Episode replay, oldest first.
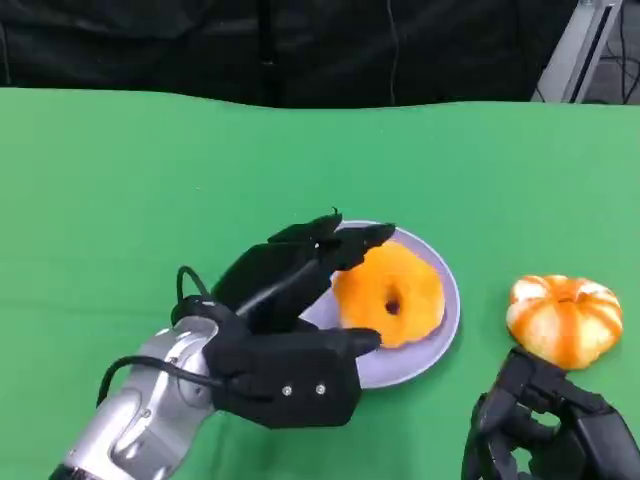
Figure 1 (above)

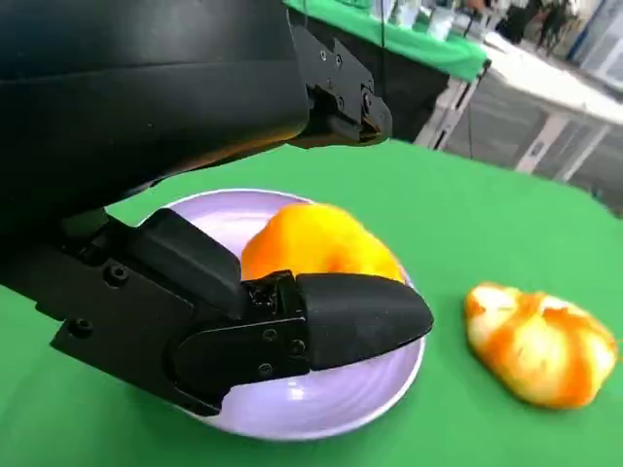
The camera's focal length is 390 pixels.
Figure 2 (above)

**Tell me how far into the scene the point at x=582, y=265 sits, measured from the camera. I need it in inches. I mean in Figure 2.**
16.7 inches

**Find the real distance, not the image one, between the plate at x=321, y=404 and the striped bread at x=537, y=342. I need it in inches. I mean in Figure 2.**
6.0 inches

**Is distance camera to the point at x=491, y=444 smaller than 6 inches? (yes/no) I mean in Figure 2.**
no

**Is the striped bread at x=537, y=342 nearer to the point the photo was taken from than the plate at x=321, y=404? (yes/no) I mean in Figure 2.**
no

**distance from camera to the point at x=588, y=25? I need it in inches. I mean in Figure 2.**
213.3 inches

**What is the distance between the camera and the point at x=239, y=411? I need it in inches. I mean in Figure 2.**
7.3 inches

